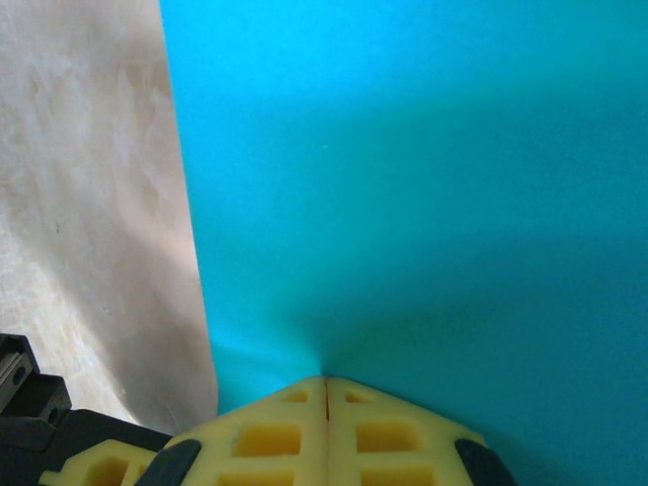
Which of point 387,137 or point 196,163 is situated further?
point 196,163

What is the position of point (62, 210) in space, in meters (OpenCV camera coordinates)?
(-0.125, -0.018, 0.189)

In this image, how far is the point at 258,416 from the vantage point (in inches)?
2.82

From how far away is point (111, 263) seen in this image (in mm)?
162

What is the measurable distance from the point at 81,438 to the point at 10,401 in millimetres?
35

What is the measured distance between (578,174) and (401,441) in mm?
53

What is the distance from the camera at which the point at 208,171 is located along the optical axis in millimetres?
103

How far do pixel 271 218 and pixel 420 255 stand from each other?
3.6 cm

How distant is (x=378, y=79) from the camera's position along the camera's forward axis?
6.9 cm

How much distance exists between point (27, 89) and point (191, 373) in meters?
0.163

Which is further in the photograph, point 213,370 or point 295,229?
point 213,370

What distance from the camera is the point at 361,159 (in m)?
0.074

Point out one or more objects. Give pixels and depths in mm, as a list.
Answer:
- sheet (424, 183): 68 mm

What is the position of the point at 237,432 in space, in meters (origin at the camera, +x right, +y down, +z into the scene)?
(-0.015, 0.031, 0.067)

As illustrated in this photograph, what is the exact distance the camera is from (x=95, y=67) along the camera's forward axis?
0.463ft

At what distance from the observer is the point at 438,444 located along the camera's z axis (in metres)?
0.062

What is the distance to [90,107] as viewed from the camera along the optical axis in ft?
0.490

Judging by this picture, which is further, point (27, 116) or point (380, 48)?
point (27, 116)
